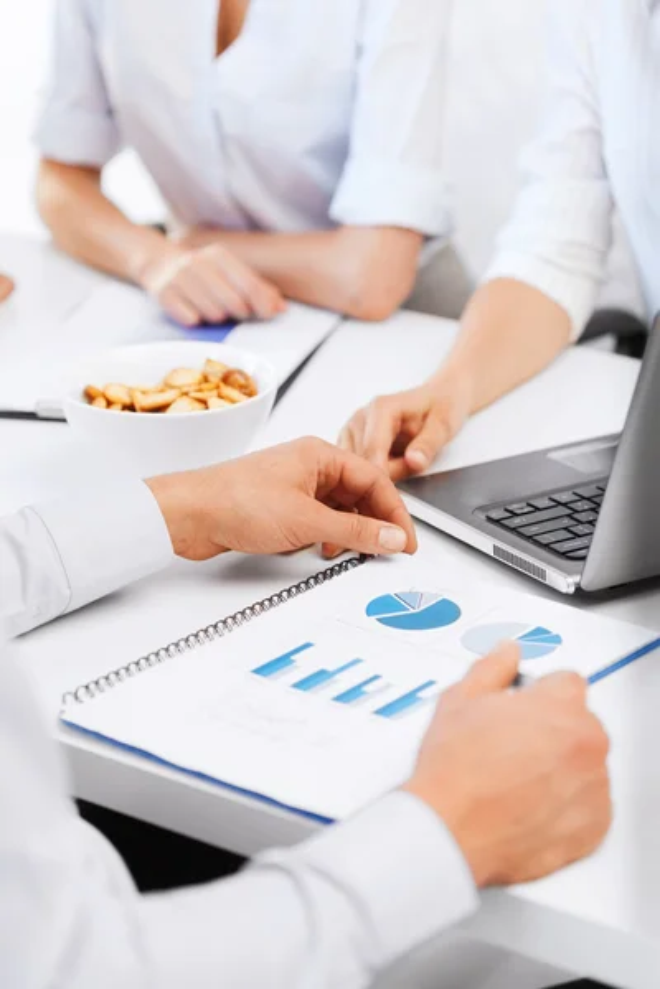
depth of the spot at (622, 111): 176 cm.
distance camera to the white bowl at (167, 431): 145 cm.
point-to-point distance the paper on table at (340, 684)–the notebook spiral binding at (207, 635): 10 cm.
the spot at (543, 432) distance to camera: 159 cm.
